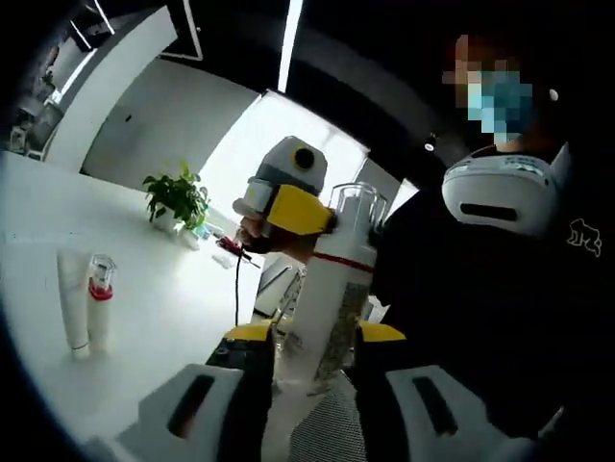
Can you see whether point (354, 180) or point (204, 166) is farther from the camera? point (354, 180)
Depth ordering question: point (307, 202) in front of point (159, 209) relative to the camera? Reply YES or NO. YES
depth of point (221, 90) relative to point (207, 270), how much more
(Unit: cm) No need to be exact. Don't use digits. one hundred forty-two centimetres
quick q: point (166, 164) under 390 centimetres from the cam? Reply YES or NO. YES
Give the 3D distance separating point (166, 164) and point (354, 180). (Unit: cm) No need to be exact. Don't use digits. two hundred fifty-eight centimetres
What is the distance between point (159, 209) and point (207, 270), measured point to point in cm? No need to be exact. Don't use digits. thirty-nine centimetres
